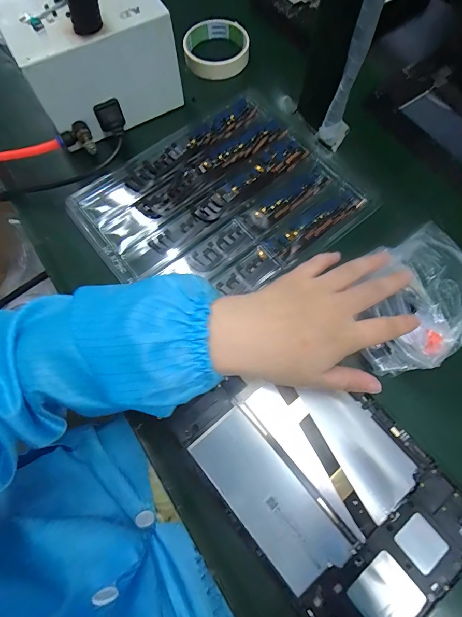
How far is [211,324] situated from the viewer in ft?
0.695

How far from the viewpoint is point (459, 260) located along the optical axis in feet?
0.939

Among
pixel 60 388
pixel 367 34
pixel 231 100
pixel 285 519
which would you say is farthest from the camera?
pixel 231 100

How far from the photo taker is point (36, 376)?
0.230m

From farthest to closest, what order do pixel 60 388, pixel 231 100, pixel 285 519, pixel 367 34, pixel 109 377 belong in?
1. pixel 231 100
2. pixel 367 34
3. pixel 285 519
4. pixel 60 388
5. pixel 109 377

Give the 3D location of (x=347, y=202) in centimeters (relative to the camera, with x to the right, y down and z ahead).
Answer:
(13.2, -11.9, 37.4)

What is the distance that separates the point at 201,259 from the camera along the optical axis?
35.2 cm

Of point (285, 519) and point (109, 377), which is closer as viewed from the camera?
point (109, 377)

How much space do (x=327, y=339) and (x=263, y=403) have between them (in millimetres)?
96

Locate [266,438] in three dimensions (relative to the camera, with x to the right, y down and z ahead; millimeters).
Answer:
(30, 108, 277)

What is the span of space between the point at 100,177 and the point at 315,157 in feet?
0.817

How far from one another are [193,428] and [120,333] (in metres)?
0.118

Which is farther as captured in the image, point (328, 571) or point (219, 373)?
point (328, 571)

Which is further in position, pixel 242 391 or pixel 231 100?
pixel 231 100

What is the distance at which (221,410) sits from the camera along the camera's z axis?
28.1 cm

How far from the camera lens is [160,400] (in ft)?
0.694

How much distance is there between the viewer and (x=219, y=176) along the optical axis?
38.0cm

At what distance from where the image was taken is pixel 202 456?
10.70 inches

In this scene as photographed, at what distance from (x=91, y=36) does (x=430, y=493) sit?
1.654ft

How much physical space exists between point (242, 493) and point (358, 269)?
19.8cm

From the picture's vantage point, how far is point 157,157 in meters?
0.388

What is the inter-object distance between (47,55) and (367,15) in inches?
11.40

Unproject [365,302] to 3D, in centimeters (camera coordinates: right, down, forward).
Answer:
(10.0, -0.5, 24.6)
